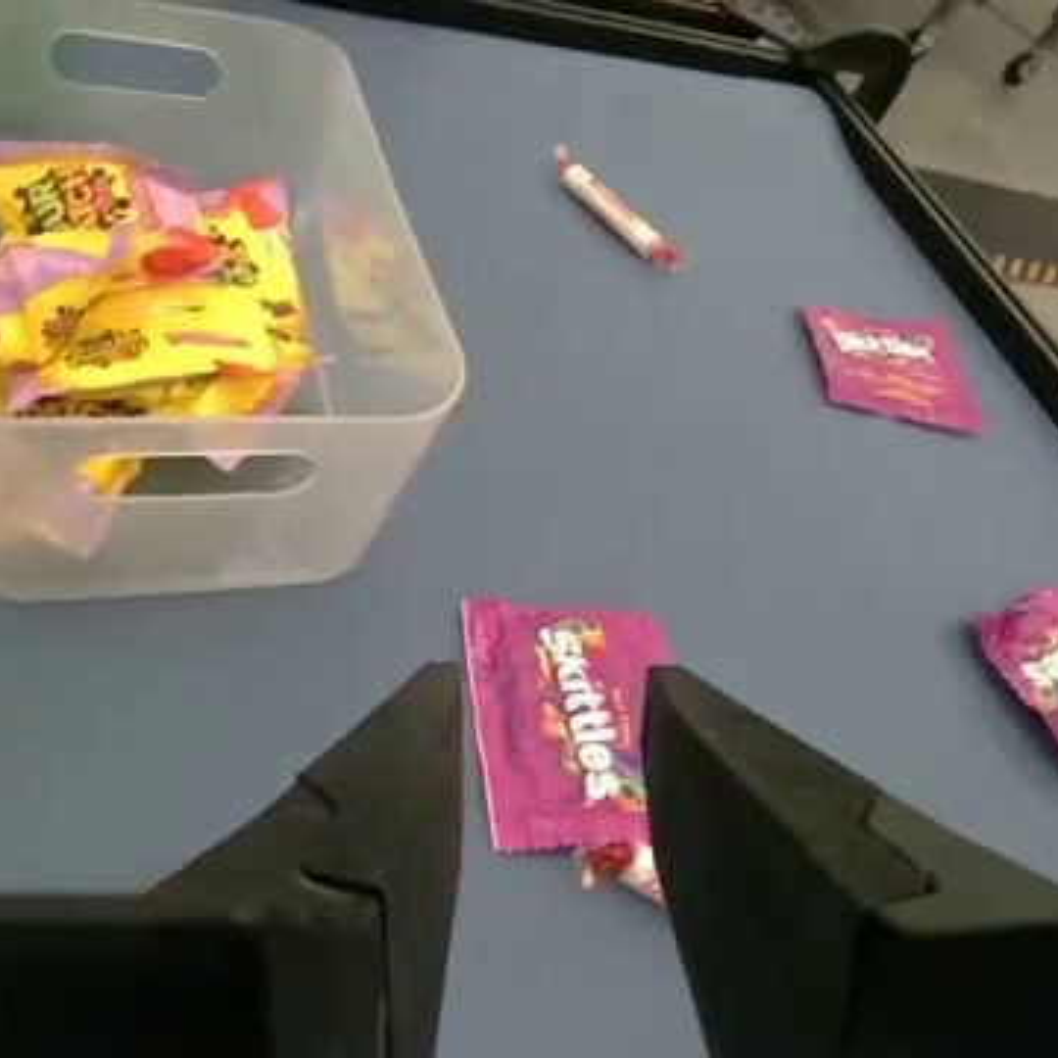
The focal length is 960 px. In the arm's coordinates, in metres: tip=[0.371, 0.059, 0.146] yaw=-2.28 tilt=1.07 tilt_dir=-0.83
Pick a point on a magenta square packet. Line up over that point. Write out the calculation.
Magenta square packet: pixel (559, 659)
Where the gripper would land: (371, 1023)
Gap right in the image ≈ 0.053 m
Gap up in the image ≈ 0.110 m
Image right, in the arm's axes = (cos(yaw), sin(yaw)) = (cos(-2.28), sin(-2.28)) = (-0.651, -0.759)
Image up, in the arm's axes = (-sin(yaw), cos(yaw)) = (0.759, -0.651)
Move = gap right · image right + gap up · image up = 0.053 · (-0.651, -0.759) + 0.110 · (0.759, -0.651) = (0.049, -0.112) m
Goal = tip + move = (0.371, 0.059) + (0.049, -0.112) = (0.420, -0.053) m
Distance to move = √(0.049² + (-0.112)²) = 0.122 m
Lined up before the move (within 0.02 m)? 0.122 ≥ 0.02, so no
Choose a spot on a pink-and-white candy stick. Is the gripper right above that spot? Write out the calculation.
Pink-and-white candy stick: pixel (592, 192)
Where the gripper would land: (371, 1023)
Gap right in the image ≈ 0.084 m
Gap up in the image ≈ 0.384 m
Image right, in the arm's axes = (cos(yaw), sin(yaw)) = (cos(-2.28), sin(-2.28)) = (-0.651, -0.759)
Image up, in the arm's axes = (-sin(yaw), cos(yaw)) = (0.759, -0.651)
Move = gap right · image right + gap up · image up = 0.084 · (-0.651, -0.759) + 0.384 · (0.759, -0.651) = (0.237, -0.314) m
Goal = tip + move = (0.371, 0.059) + (0.237, -0.314) = (0.608, -0.255) m
Distance to move = √(0.237² + (-0.314)²) = 0.393 m
Lined up (within 0.02 m)? 0.393 ≥ 0.02, so no
